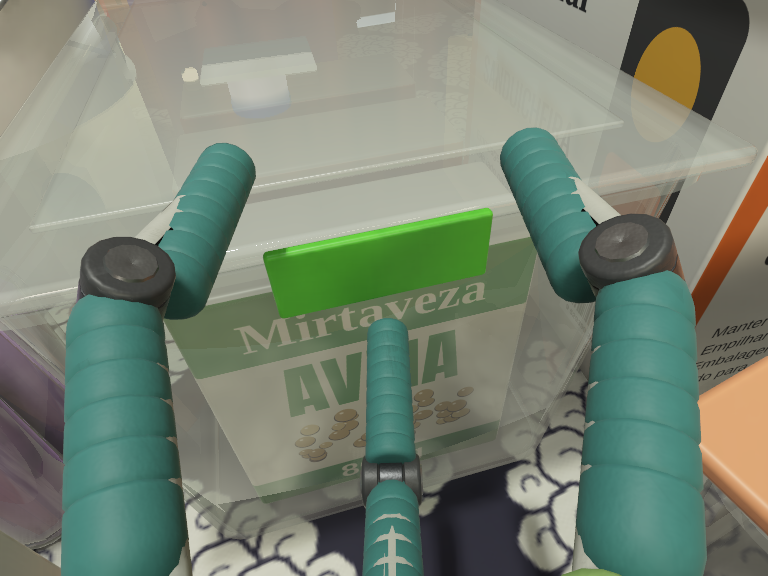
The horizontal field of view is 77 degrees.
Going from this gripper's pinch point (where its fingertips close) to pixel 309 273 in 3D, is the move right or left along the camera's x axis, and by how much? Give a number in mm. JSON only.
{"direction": "left", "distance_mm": 21}

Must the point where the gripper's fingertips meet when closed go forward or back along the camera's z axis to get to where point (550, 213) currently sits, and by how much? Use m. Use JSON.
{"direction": "back", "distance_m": 0.038}

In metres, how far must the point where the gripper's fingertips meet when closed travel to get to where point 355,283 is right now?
0.024

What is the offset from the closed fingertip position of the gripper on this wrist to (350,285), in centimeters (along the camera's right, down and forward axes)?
(-1.0, 1.0, 2.1)

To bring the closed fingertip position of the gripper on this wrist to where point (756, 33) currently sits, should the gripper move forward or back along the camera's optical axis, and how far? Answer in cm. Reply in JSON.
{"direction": "forward", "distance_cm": 6.8}

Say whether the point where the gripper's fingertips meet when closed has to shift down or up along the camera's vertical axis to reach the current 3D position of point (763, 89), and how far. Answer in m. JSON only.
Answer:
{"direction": "up", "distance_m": 0.071}

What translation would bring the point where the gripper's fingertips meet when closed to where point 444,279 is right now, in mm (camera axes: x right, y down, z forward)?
(21, 8, 30)

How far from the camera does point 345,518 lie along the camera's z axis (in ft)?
1.042

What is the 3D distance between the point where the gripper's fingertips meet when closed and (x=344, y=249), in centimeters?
1.5

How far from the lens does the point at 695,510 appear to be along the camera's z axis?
0.055m

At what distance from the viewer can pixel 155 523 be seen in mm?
57

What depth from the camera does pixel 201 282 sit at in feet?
0.284

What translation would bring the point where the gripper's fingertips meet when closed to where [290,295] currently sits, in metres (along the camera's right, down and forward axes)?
(-0.028, 0.013, 0.017)

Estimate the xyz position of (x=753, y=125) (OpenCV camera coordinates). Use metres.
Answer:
(0.159, -0.070, 0.207)

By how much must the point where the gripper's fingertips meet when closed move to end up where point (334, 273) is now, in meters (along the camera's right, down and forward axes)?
(-0.014, 0.007, 0.016)

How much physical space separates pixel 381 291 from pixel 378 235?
2.2cm

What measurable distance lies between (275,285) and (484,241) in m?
0.066

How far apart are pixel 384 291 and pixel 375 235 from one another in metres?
0.023

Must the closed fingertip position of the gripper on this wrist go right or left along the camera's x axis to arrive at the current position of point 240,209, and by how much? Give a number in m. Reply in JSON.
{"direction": "left", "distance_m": 0.032}

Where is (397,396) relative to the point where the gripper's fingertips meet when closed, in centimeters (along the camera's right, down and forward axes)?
(0.5, 4.3, 0.9)
